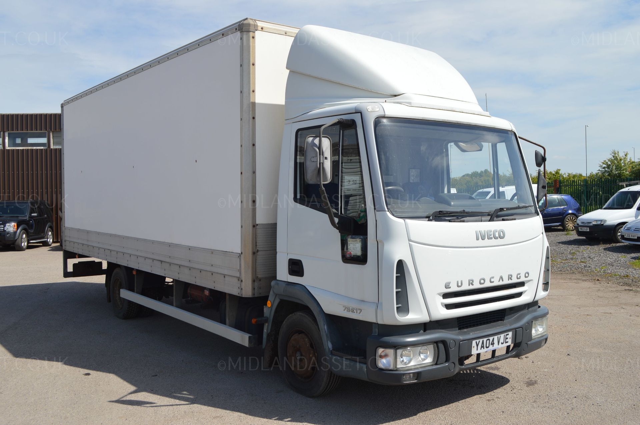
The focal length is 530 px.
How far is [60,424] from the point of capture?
4473mm

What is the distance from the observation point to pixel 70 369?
598cm

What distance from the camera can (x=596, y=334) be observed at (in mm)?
6969

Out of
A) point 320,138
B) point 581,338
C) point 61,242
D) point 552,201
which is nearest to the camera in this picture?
point 320,138

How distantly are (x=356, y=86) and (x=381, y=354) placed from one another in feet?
7.44

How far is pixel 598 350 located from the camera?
623cm

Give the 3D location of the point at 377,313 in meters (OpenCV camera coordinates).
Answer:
(0.43, 0.77, 4.02)

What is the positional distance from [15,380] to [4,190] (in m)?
21.6

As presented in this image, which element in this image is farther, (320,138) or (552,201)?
(552,201)

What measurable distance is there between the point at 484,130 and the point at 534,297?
1580 millimetres

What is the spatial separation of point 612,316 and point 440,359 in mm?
5227

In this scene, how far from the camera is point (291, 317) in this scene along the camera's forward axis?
4906 mm

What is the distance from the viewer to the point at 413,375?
4.03 meters

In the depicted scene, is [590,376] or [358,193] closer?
[358,193]

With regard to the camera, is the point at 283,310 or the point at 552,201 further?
the point at 552,201

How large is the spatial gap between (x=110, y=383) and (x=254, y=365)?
1546mm

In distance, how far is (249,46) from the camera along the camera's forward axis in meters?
5.15

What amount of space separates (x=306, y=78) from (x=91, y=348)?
15.0 ft

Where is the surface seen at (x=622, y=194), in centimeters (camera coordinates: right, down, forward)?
(944, -55, 1647)

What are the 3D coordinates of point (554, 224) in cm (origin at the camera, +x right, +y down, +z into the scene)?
(879, 45, 1981)

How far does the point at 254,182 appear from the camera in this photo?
516 centimetres

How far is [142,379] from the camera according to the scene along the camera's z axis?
18.5 ft

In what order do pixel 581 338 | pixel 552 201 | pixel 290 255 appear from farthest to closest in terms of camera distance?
pixel 552 201 > pixel 581 338 > pixel 290 255
